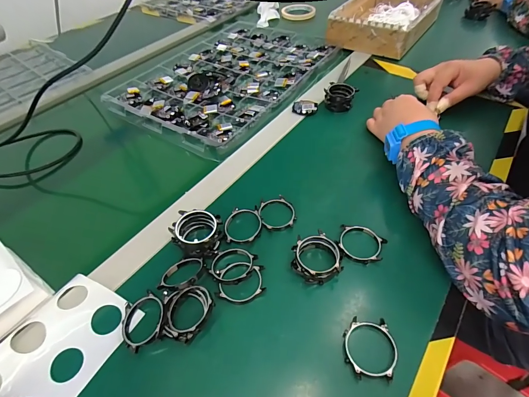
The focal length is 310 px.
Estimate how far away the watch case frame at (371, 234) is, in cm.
34.9
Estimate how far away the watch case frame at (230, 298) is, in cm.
32.1
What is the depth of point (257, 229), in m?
0.365
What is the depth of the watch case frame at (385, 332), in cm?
27.7
